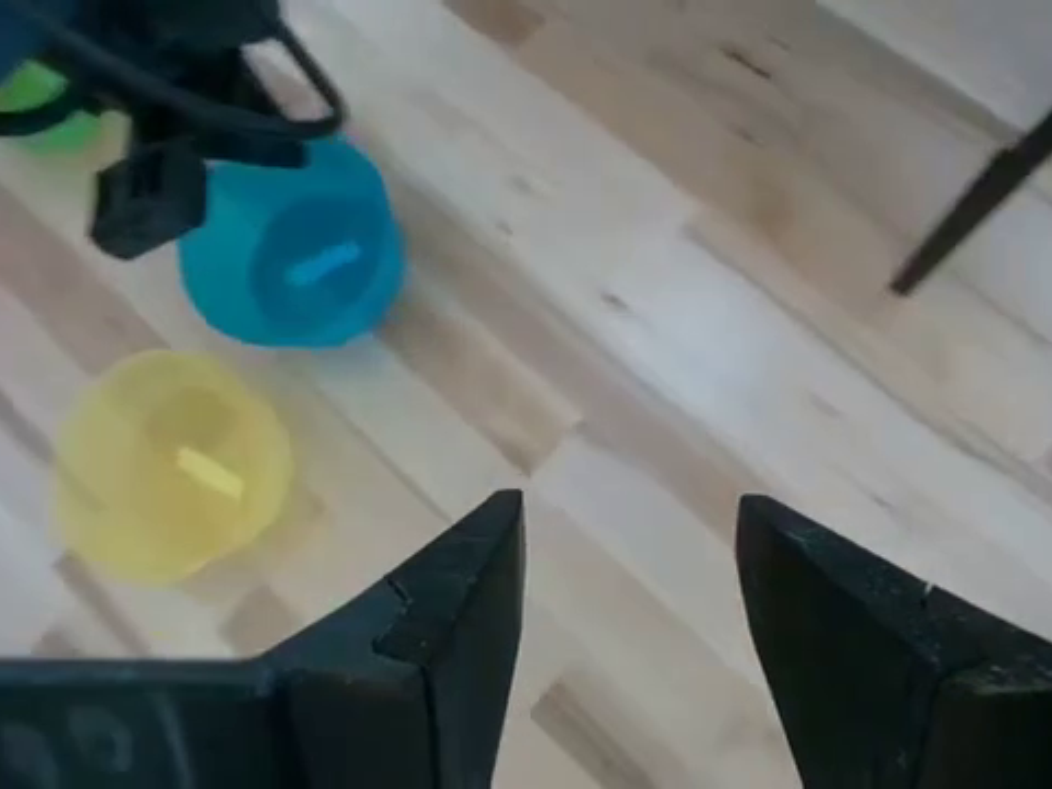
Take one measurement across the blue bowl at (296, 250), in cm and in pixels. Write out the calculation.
Real size ≈ 12.5 cm
Edge pixels: (182, 278), (397, 226)
Size in the image = √((397 − 182)² + (278 − 226)²) = 221 px
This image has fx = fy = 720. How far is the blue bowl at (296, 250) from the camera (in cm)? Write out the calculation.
Depth = focal length × real size / size in the image = 720 × 12.5 / 221 = 40.7 cm
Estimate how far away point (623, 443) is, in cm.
37.8
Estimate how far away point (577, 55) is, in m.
0.422
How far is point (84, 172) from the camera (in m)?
0.449
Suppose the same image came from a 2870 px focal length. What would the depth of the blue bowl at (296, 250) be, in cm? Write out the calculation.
Depth = focal length × real size / size in the image = 2870 × 12.5 / 221 = 162.3 cm
